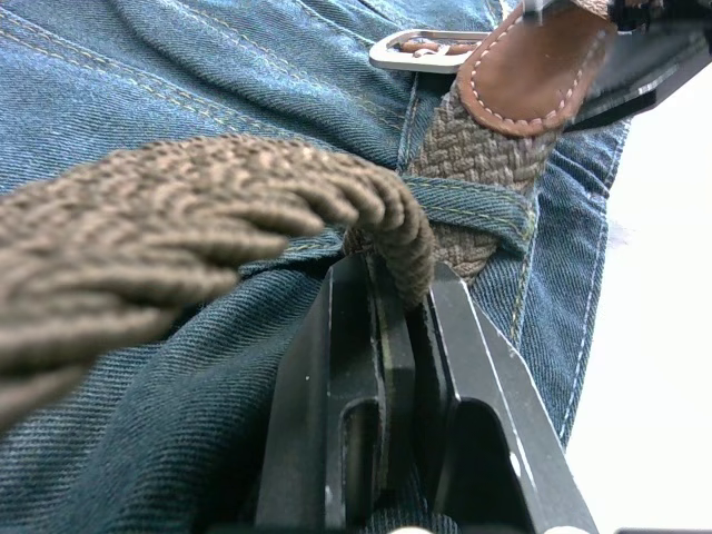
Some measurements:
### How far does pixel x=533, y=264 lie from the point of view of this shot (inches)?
4.8 in

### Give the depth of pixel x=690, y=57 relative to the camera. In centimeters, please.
12.6 cm

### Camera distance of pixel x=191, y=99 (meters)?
0.135 m

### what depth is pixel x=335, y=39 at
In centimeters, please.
17.0 cm

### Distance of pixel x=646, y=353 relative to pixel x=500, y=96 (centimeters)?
8.3 cm

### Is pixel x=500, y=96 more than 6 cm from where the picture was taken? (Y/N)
Y

